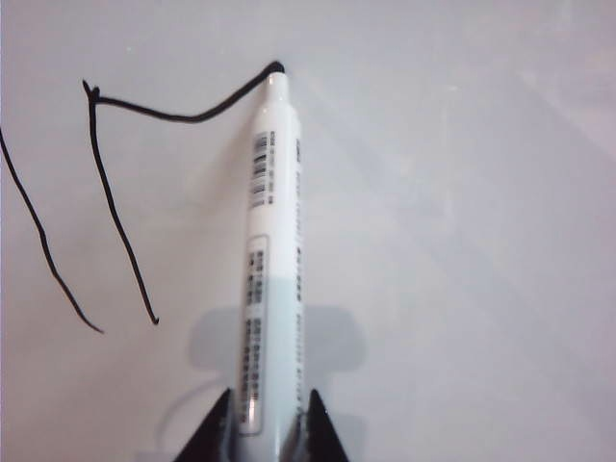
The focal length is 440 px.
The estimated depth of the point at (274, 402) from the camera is 3.3 in.
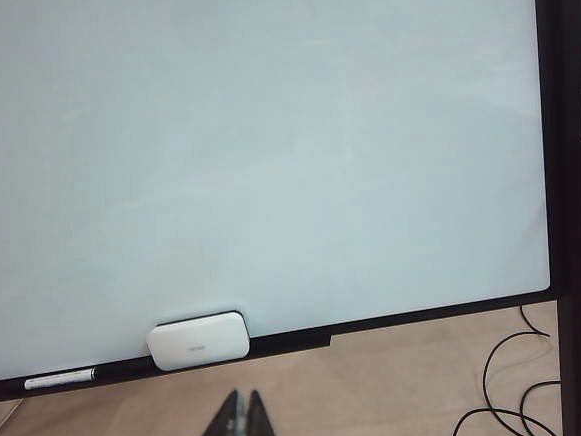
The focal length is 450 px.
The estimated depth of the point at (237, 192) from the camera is 21.3 in.
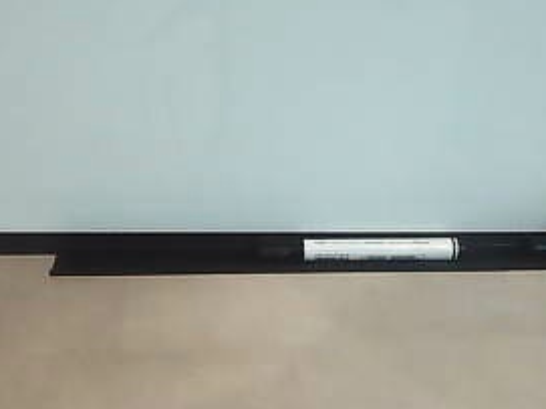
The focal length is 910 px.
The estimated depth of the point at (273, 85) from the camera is 22.9 in.
